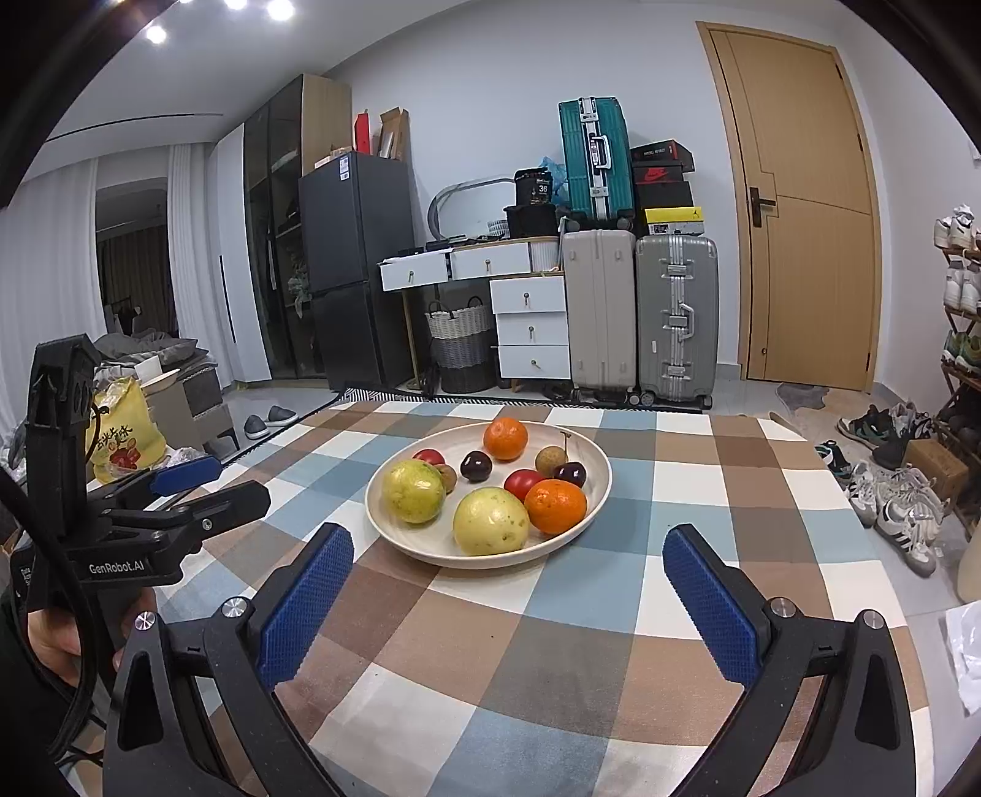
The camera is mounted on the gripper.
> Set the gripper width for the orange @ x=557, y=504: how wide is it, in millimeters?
I'd say 38 mm.
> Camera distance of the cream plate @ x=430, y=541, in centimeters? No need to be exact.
About 26 cm from the camera.
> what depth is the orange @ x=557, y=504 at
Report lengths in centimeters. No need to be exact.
I'd estimate 23 cm.
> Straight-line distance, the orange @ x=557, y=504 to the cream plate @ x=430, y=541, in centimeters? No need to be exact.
It's about 10 cm.
